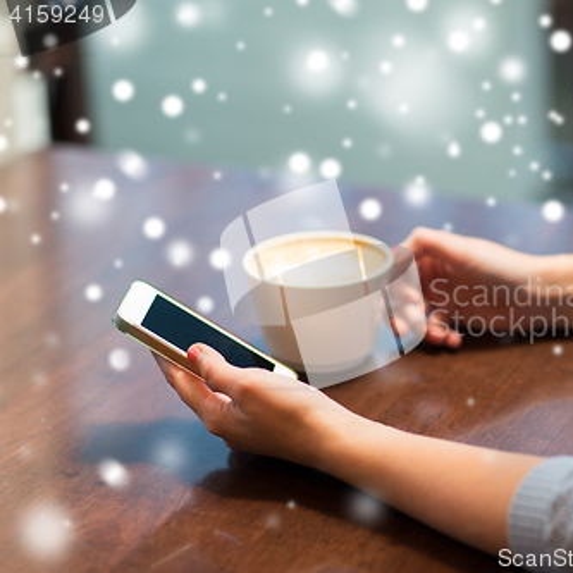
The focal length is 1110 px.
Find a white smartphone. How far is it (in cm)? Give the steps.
Pixel: (183, 331)
Edge pixels: (119, 305), (298, 377)
Size in the image = sqrt((298 - 119)^2 + (377 - 305)^2) = 193 px
Real size: about 11.3 cm
Distance from the camera = focal length * real size / size in the image = 1110 * 11.3 / 193 = 65.0 cm
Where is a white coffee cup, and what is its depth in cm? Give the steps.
Pixel: (319, 296)
Edge pixels: (296, 233), (345, 369)
Size in the image = sqrt((345 - 296)^2 + (369 - 233)^2) = 145 px
Real size: about 9.2 cm
Distance from the camera = focal length * real size / size in the image = 1110 * 9.2 / 145 = 70.4 cm
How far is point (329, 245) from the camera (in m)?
0.758
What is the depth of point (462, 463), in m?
0.589
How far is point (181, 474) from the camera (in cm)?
62.3
